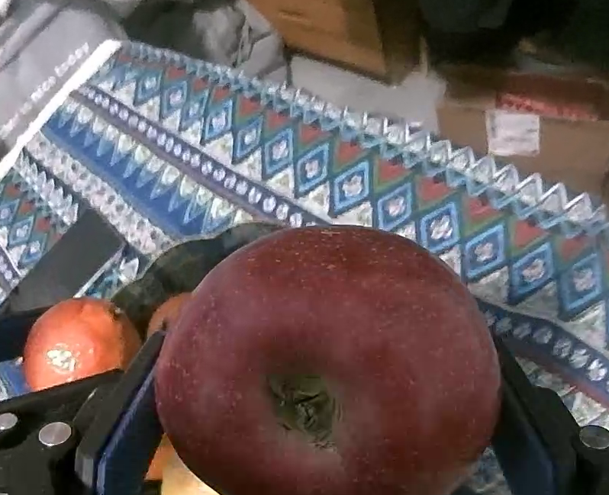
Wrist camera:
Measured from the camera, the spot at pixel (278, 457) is 6.9 centimeters away.
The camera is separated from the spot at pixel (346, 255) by 8.0 centimeters.
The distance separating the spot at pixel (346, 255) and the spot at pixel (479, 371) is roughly 3.0 centimeters.
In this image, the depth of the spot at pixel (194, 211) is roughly 38.7 centimeters.
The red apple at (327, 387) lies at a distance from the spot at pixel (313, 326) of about 1.0 centimeters.
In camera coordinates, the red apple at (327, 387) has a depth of 7.1 centimeters.
